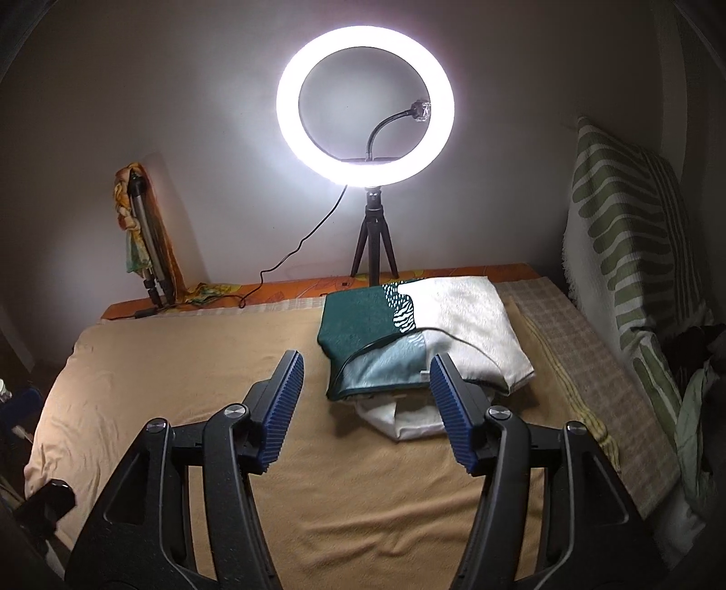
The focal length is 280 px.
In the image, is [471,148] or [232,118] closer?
[232,118]

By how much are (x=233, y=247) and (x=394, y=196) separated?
0.344 meters

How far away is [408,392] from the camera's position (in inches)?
13.26

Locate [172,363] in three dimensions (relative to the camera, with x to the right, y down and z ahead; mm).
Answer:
(-345, 131, 403)

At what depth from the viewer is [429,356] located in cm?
35.5

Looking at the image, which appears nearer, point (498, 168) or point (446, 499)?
point (446, 499)

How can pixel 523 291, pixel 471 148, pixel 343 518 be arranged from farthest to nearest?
pixel 523 291, pixel 471 148, pixel 343 518

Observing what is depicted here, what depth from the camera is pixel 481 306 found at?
1.369ft

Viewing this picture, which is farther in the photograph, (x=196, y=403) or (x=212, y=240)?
(x=212, y=240)

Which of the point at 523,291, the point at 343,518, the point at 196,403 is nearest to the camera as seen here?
the point at 343,518

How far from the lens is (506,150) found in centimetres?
47.0

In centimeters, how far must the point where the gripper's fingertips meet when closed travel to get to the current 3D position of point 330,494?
22.9

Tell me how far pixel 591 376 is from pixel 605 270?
239mm

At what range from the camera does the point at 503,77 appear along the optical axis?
373mm

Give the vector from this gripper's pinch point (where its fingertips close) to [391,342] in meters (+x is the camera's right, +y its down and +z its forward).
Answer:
(0.032, 0.035, 0.249)

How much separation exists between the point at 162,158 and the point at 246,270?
0.310 metres

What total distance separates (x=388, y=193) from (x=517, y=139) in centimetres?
29.8

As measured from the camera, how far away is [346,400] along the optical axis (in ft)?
1.099

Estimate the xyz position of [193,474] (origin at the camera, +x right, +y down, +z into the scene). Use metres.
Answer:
(-0.221, 0.237, 0.251)

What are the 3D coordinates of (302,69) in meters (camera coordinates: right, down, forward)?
(-0.087, -0.300, 0.291)

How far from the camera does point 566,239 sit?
0.545 meters

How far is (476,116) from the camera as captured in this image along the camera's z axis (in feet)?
1.403

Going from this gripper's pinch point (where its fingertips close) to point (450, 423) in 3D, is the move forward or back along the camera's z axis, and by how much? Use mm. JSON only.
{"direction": "back", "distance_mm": 46}

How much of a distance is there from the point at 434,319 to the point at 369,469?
0.221 metres

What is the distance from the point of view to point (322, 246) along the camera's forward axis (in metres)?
0.559

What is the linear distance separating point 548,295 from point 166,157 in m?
0.852

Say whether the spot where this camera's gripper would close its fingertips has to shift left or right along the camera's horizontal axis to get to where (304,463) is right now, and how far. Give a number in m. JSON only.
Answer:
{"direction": "left", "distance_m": 0.075}
